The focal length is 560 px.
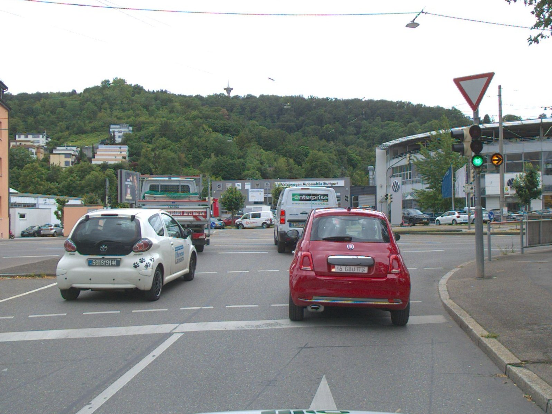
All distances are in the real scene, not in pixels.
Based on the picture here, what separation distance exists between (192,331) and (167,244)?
2.88m

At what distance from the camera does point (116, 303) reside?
9.00 metres

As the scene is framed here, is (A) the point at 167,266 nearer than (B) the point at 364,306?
No

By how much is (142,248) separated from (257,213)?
59.0 metres

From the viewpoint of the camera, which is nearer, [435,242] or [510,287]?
[510,287]

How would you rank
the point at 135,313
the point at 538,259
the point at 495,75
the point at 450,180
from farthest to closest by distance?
the point at 450,180 > the point at 538,259 > the point at 495,75 > the point at 135,313

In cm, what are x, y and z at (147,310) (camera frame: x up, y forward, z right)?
(-148, 835, -193)

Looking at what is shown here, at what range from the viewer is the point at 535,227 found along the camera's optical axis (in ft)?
55.7

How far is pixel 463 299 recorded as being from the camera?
9.05 meters

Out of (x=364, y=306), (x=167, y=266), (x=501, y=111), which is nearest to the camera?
(x=364, y=306)

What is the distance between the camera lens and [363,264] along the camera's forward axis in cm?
692

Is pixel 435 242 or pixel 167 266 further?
pixel 435 242

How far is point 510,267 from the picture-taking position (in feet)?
41.5

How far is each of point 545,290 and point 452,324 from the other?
277 centimetres

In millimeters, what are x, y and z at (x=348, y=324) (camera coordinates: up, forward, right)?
(-1477, 7358, 954)

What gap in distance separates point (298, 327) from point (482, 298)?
361 centimetres

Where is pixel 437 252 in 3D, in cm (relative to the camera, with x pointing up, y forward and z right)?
(-139, 1780, 515)

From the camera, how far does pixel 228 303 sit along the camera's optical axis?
8.75 metres

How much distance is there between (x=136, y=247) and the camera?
8560mm

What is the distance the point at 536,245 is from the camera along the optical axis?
1690 centimetres

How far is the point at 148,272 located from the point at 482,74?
7.68m

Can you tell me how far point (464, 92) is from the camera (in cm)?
1159

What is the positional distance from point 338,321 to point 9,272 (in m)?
8.05
